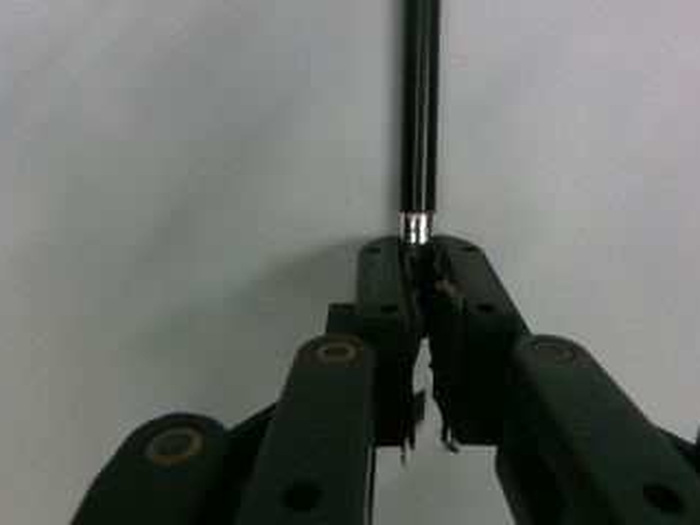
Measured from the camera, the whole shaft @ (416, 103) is 10 cm away.
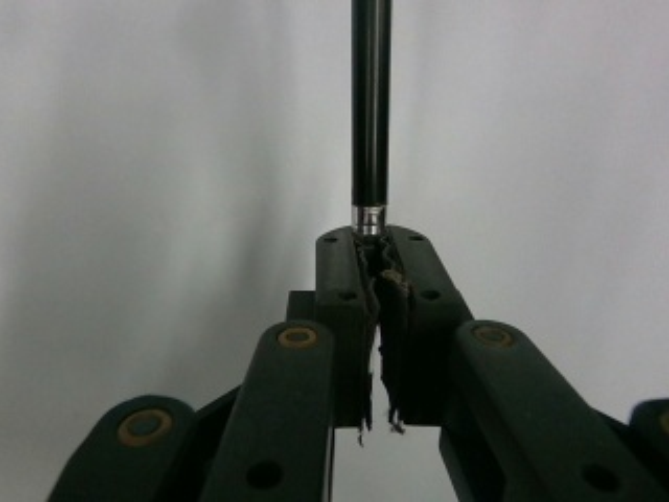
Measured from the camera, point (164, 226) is 14 cm away.
